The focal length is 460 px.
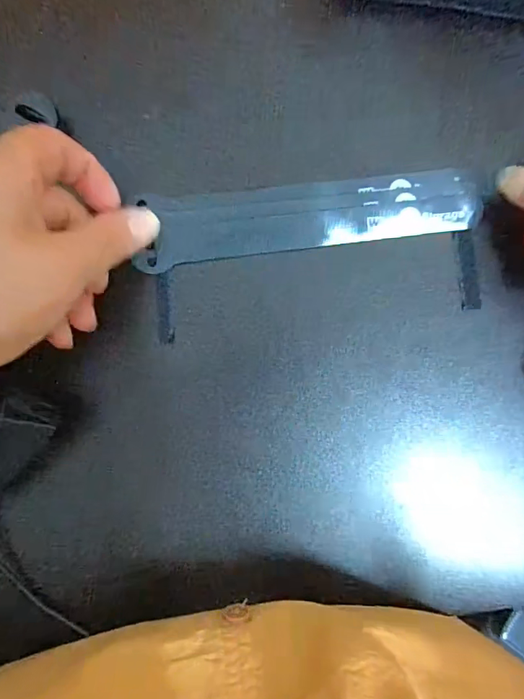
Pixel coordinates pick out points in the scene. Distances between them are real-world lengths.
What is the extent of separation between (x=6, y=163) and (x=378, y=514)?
0.911 ft

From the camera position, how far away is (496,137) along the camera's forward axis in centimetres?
42.2

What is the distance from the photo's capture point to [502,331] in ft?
0.895

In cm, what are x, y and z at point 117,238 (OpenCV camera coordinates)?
(-7.0, -5.4, 22.5)

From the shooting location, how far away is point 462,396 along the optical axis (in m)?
0.288

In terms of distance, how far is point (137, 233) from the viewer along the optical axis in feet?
0.764

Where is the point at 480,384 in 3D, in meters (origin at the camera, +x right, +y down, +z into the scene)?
(0.135, 0.022, 0.284)

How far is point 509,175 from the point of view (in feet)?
0.819

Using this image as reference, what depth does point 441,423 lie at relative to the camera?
0.293 meters

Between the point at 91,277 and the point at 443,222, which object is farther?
the point at 443,222

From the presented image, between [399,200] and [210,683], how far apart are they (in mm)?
263

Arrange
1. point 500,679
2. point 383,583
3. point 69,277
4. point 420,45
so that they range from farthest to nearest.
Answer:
point 420,45
point 383,583
point 500,679
point 69,277

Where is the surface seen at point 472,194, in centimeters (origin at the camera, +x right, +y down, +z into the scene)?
(12.2, -9.0, 26.7)

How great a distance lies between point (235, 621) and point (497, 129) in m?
0.449

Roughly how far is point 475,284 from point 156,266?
186 millimetres

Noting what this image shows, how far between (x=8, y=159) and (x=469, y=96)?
409 mm

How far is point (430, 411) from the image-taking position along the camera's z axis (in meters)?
0.294

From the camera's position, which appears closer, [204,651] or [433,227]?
[204,651]

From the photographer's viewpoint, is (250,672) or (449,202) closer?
(250,672)

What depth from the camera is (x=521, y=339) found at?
27.1cm

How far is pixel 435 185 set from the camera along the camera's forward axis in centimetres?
26.8

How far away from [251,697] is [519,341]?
233 mm

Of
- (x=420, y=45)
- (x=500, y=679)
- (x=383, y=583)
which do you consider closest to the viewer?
(x=500, y=679)
